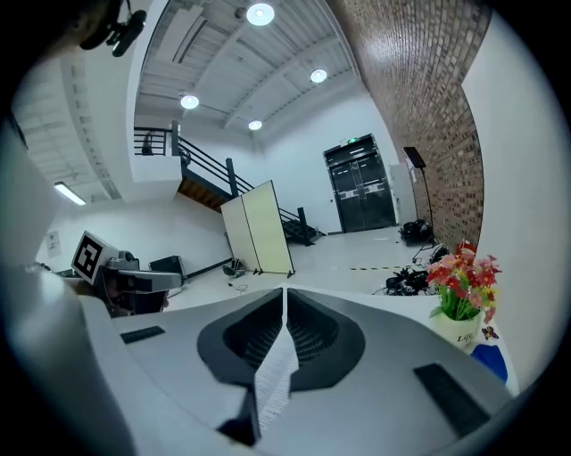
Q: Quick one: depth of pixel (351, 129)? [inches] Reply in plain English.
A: Pixel (351, 129) lies at roughly 156.7 in from the camera.
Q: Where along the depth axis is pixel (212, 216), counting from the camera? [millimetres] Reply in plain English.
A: From the viewpoint of this photo, pixel (212, 216) is 4343 mm away.
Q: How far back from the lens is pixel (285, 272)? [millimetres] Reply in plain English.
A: The range from the camera to pixel (285, 272) is 2579 mm.
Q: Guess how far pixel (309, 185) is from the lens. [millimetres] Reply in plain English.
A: Pixel (309, 185) appears at a camera distance of 5352 mm.
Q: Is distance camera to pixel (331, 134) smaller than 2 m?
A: no
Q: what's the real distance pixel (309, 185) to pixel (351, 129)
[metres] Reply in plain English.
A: The 3D distance between pixel (309, 185) and pixel (351, 129) comes to 2.679 m.
